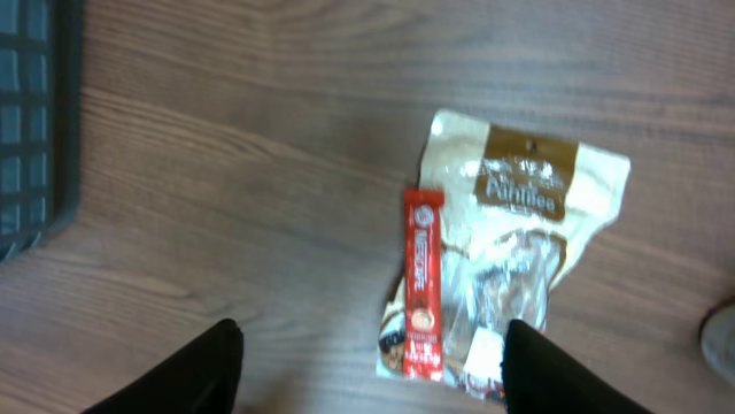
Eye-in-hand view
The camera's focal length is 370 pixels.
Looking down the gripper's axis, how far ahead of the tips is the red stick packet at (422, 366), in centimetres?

15 cm or so.

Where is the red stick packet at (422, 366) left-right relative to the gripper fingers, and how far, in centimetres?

Maybe 4 cm to the right.

